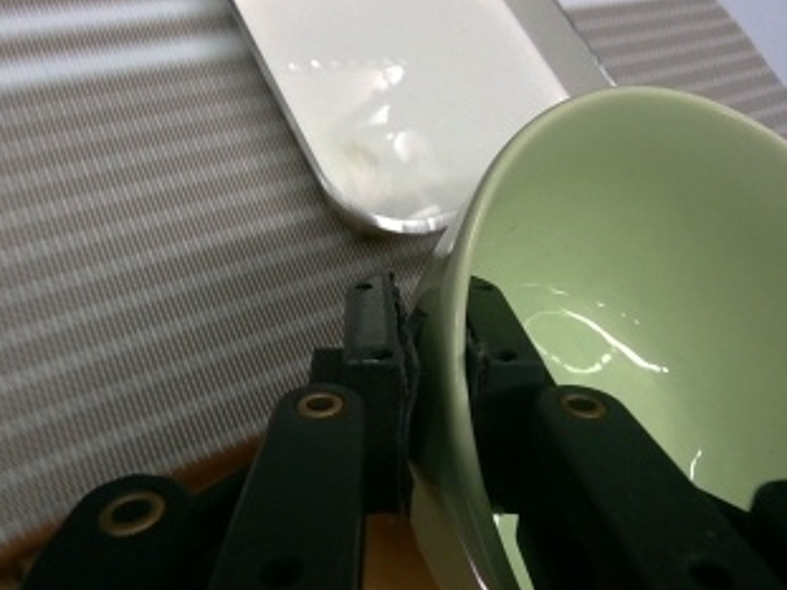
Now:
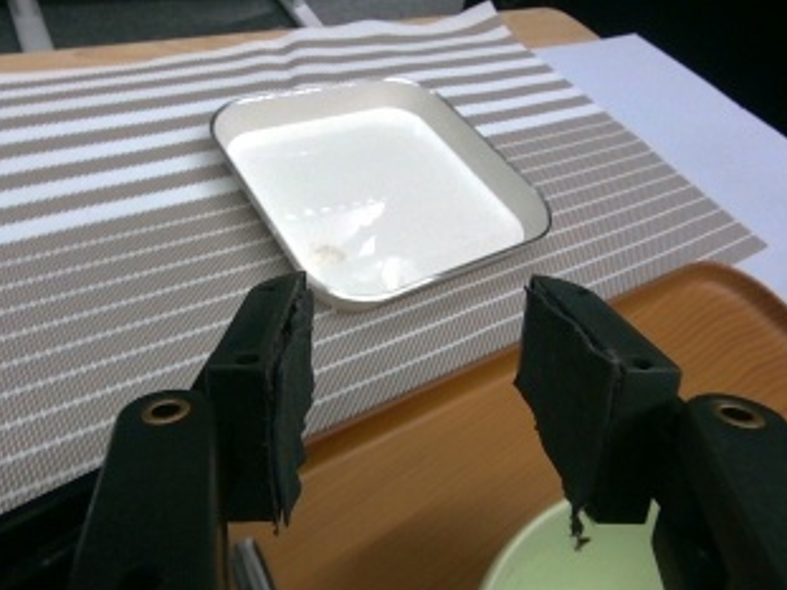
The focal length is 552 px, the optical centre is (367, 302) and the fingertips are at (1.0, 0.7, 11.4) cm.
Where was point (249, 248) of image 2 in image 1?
[257, 134]
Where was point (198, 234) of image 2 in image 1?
[196, 108]
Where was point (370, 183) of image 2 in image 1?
[404, 46]
